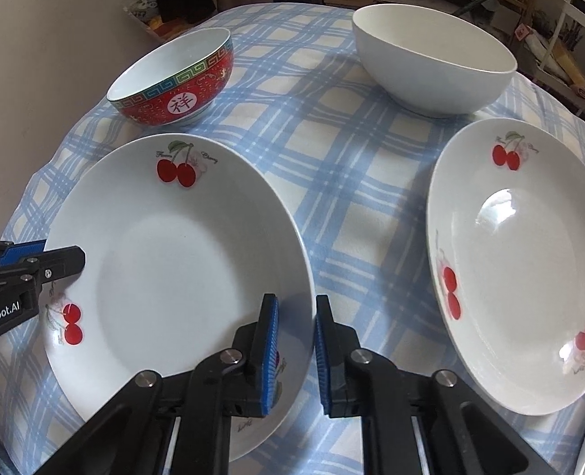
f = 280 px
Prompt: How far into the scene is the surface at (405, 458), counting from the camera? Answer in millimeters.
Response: About 41 mm

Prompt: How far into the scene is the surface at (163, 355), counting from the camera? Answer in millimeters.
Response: About 138 mm

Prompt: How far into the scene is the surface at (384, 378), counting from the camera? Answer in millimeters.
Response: About 66 mm

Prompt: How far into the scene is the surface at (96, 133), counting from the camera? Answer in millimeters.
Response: About 235 mm

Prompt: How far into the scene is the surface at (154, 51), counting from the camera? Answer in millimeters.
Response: About 197 mm

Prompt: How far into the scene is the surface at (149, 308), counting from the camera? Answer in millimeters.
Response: About 147 mm

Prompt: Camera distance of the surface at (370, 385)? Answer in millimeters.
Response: About 64 mm

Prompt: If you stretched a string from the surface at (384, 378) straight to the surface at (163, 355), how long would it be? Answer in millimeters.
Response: About 125 mm

